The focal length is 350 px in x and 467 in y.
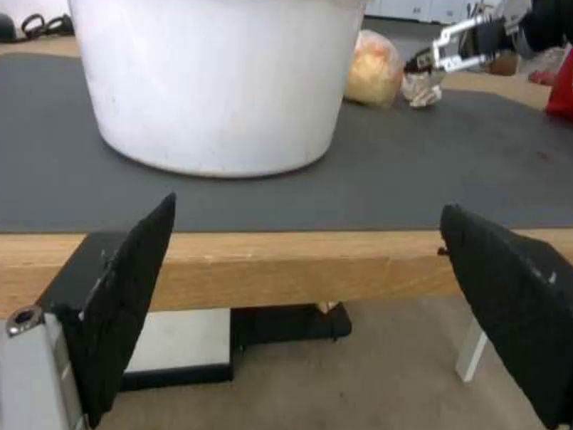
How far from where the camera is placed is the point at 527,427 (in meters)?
1.09

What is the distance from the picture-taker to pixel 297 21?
186mm

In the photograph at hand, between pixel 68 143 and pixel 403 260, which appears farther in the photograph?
pixel 68 143

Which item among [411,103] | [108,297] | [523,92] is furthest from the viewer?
[523,92]

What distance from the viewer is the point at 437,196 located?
0.807ft

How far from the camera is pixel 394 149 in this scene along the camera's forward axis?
315 millimetres

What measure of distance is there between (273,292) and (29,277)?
0.11m

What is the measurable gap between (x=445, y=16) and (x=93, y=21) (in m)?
3.44

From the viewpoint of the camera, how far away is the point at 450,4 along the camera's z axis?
3.02 m

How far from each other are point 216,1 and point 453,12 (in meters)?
3.49

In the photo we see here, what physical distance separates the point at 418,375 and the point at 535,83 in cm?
76.1

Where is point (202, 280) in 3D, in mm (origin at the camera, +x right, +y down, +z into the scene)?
(-41, 24, 169)

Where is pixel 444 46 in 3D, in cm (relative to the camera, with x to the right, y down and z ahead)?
(19.6, -15.7, 43.2)

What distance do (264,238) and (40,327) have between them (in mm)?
119

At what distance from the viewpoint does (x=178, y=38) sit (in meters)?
0.18

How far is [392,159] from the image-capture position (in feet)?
0.96

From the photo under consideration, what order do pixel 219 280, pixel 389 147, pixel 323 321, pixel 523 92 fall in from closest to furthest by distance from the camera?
pixel 219 280 → pixel 389 147 → pixel 523 92 → pixel 323 321

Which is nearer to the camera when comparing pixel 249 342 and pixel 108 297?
pixel 108 297

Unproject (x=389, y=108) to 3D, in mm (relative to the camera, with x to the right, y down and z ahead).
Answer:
(130, -101, 438)

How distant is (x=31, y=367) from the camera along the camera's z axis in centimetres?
6.3

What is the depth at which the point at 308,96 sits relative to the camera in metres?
0.22

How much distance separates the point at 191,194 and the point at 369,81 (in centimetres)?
28.9

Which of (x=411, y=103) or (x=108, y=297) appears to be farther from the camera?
(x=411, y=103)
